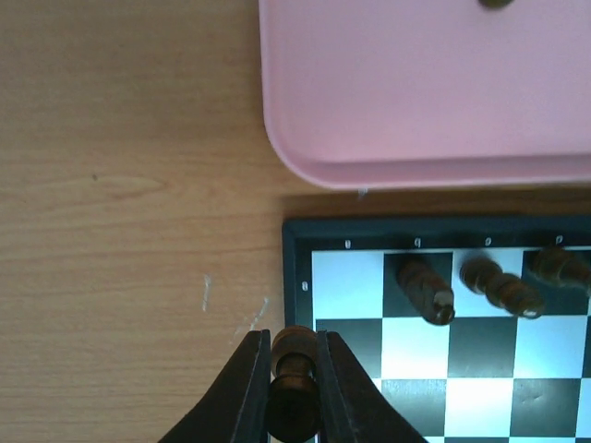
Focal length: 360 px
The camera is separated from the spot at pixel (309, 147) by 0.17m.
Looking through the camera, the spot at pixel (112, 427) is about 0.20m away.
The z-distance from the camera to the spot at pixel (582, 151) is 0.17m.
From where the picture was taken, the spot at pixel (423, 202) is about 0.18m away.
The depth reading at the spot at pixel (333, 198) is 0.18m.
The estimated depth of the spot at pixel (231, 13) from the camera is 0.17m.
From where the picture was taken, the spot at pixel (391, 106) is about 0.17m away.
